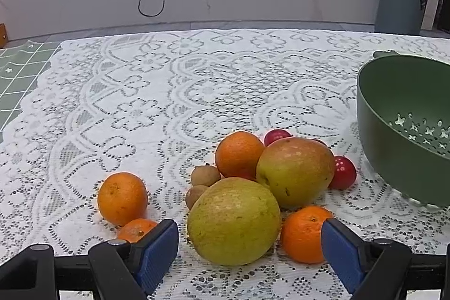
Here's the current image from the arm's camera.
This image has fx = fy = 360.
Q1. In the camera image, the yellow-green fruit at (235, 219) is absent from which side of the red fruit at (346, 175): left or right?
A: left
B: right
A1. B

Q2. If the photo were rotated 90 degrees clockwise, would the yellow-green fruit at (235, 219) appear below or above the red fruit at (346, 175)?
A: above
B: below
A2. A

